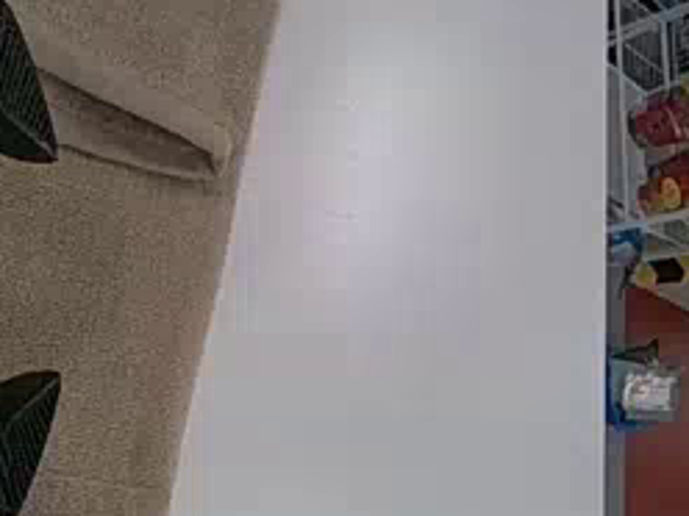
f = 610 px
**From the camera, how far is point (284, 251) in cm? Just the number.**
32.3

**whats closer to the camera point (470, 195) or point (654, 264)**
point (470, 195)

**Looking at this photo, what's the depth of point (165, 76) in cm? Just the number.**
27.2

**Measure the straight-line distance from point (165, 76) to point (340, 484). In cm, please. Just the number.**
22.5

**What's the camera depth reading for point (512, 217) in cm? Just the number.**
45.6

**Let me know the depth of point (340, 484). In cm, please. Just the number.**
32.1

